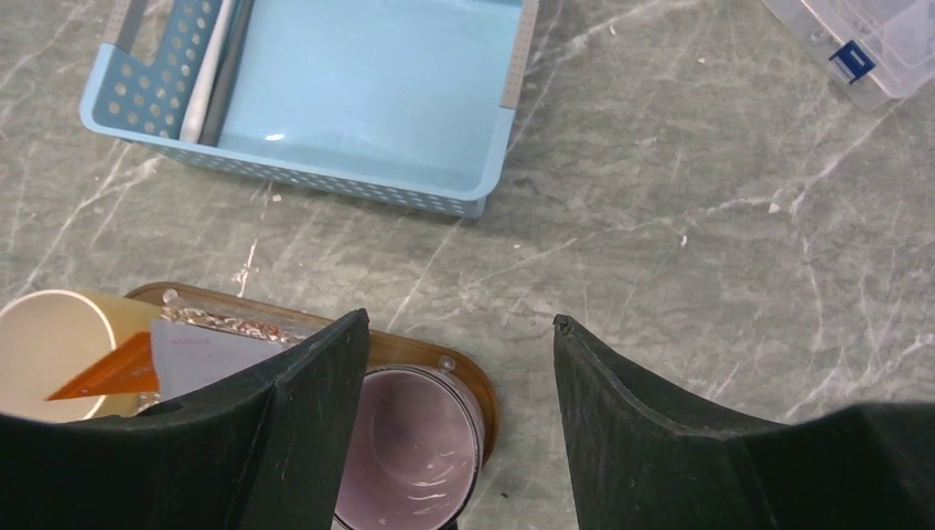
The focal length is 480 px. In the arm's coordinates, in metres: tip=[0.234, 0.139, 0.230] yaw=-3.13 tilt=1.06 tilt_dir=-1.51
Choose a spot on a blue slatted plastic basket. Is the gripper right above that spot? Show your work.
Blue slatted plastic basket: pixel (375, 98)
Going straight down, the gripper lands at: (498, 340)
Gap right in the image ≈ -0.101 m
Gap up in the image ≈ 0.201 m
Image right, in the arm's axes = (cos(yaw), sin(yaw)) = (cos(-3.13), sin(-3.13)) = (-1.000, -0.012)
Image up, in the arm's axes = (-sin(yaw), cos(yaw)) = (0.012, -1.000)
Move = gap right * image right + gap up * image up = -0.101 * (-1.000, -0.012) + 0.201 * (0.012, -1.000) = (0.103, -0.200) m
Goal = tip + move = (0.234, 0.139) + (0.103, -0.200) = (0.337, -0.061) m
Distance to move = sqrt(0.103^2 + (-0.200)^2) = 0.225 m
Lined up (within 0.02 m)? 0.225 >= 0.02, so no
